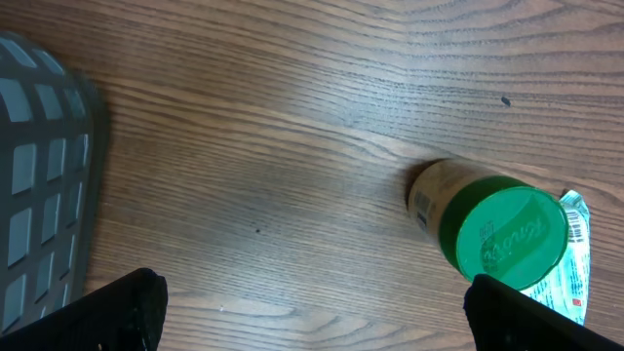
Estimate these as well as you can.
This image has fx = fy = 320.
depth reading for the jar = 7 in
